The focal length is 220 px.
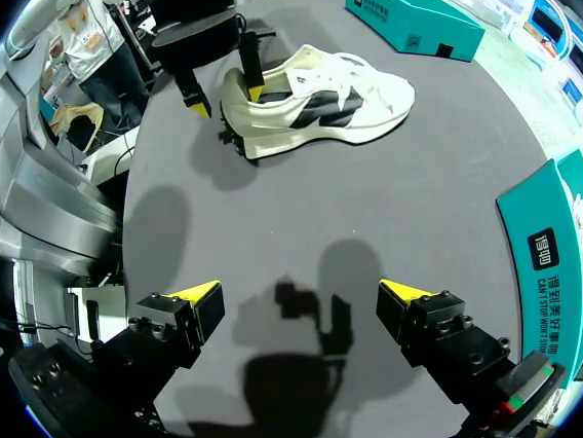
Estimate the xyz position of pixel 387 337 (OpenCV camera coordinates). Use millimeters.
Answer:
(111, 142, 212)

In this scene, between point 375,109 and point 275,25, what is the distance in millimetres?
483

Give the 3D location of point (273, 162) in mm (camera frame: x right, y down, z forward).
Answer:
(-25, -77, 294)

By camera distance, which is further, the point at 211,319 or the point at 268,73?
the point at 268,73

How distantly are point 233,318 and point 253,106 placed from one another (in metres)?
0.249

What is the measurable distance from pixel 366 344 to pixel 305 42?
0.596 m

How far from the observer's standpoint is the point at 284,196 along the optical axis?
0.277m

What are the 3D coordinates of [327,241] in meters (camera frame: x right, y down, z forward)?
(0.043, 0.026, 0.255)

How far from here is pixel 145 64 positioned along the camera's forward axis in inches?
45.97

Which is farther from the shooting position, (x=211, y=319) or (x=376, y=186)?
(x=376, y=186)

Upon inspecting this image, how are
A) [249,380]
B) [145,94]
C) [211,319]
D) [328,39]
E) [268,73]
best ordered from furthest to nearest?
1. [145,94]
2. [328,39]
3. [268,73]
4. [249,380]
5. [211,319]

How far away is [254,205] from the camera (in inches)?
10.95

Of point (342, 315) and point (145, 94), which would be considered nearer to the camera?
point (342, 315)

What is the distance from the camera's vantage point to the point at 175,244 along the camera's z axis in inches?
10.73

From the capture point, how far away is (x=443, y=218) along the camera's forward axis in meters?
0.245

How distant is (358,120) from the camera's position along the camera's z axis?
25.7cm

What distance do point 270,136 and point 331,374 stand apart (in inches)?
12.01

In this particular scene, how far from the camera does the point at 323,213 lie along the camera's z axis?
266 mm

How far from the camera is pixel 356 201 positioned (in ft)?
0.874

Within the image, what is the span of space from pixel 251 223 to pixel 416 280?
0.217 metres

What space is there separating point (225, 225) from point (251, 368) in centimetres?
18.5

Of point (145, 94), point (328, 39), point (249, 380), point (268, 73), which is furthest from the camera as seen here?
point (145, 94)

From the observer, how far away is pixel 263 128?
0.246 meters
